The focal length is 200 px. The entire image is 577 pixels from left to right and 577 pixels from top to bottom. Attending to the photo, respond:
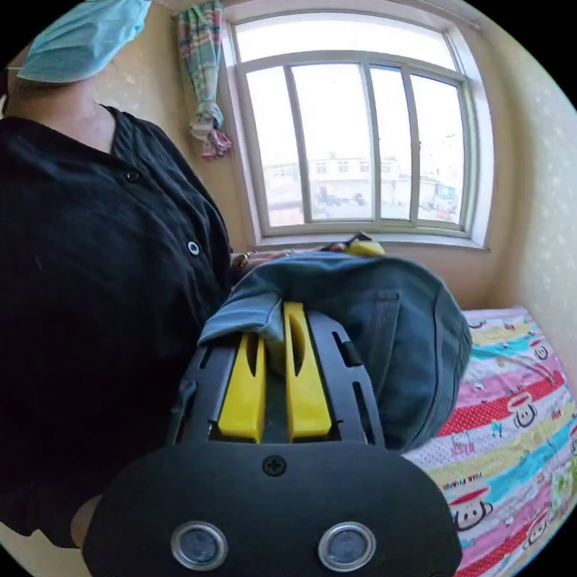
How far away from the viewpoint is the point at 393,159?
1.015m

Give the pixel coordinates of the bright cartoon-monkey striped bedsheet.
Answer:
[513,447]

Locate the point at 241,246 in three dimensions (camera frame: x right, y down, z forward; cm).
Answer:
(-30.7, -28.4, 130.1)

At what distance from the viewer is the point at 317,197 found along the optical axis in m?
1.231

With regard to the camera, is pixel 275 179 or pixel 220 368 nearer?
pixel 220 368

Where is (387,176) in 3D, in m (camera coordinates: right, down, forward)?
(0.620, -0.701, 1.079)

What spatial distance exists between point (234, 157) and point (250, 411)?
1270mm

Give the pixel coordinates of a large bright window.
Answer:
[352,122]

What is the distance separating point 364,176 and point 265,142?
643mm

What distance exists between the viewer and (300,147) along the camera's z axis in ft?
3.485

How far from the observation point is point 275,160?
112.6 centimetres

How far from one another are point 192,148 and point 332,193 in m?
0.898

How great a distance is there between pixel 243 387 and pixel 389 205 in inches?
55.74

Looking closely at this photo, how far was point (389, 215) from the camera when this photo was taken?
1.200m

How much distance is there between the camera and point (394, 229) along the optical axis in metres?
1.180

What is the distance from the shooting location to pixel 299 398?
0.209 feet

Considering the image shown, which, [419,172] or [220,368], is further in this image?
[419,172]

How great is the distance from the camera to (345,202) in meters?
1.219
